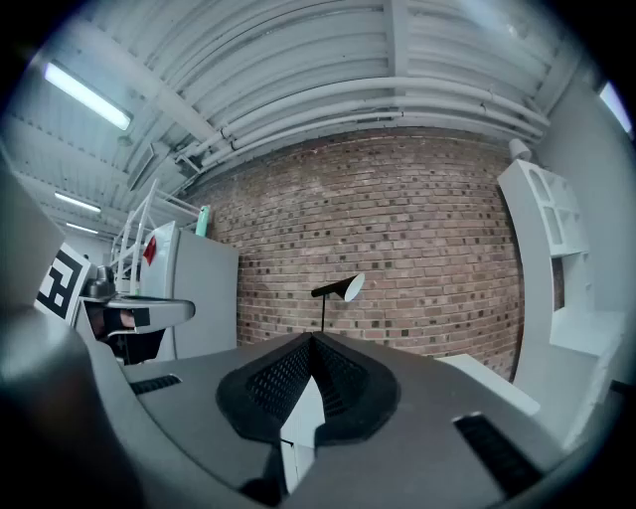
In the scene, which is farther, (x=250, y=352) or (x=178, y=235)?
(x=178, y=235)

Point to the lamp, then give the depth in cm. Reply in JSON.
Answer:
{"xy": [340, 287], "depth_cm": 69.6}

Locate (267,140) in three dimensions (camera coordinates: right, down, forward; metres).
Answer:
(-0.425, -1.021, 1.096)

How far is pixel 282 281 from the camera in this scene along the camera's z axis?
1.023 metres

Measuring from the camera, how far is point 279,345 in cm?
8.8

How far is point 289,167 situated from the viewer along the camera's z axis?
1.182m

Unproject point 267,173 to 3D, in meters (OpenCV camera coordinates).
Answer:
(-0.442, -0.763, 1.237)

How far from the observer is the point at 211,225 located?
1.335 m

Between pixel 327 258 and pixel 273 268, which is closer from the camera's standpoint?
pixel 327 258

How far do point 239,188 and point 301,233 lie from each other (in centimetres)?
85.4

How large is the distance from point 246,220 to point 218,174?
924mm

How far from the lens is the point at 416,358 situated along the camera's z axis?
6.2 centimetres

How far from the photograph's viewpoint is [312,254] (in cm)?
99.7

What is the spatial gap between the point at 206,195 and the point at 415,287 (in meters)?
2.194

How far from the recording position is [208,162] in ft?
3.971

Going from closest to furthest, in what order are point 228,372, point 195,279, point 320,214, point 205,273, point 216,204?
point 228,372 → point 195,279 → point 205,273 → point 320,214 → point 216,204

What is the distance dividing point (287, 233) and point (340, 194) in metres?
0.469

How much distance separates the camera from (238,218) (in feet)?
4.049
